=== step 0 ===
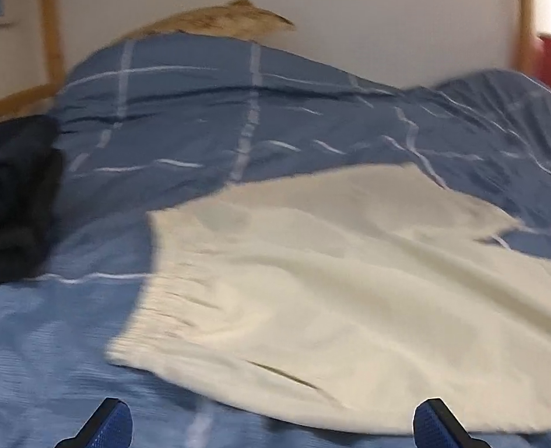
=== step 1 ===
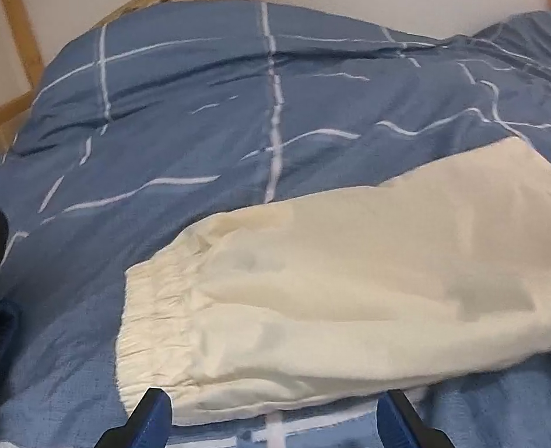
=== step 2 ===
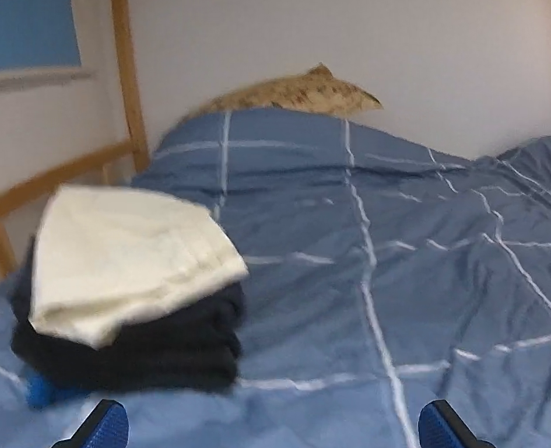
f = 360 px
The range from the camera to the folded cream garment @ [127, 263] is 12.0 inches.
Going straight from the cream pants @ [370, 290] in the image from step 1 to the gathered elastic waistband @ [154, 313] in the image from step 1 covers 4.3 inches.
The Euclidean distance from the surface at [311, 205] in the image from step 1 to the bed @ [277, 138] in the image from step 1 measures 5.6 inches.
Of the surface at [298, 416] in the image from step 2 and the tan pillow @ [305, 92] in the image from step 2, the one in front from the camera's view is the surface at [298, 416] in the image from step 2.
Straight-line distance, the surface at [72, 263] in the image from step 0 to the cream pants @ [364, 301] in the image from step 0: 11.0 inches.
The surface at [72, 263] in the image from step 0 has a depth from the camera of 12.6 inches.
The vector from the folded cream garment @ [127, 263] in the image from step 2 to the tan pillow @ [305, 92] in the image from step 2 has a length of 33.2 inches.
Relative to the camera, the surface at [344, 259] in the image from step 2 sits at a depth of 22.6 inches.
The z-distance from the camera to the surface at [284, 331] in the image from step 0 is 8.3 inches.
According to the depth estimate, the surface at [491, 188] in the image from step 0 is 19.0 inches from the camera.
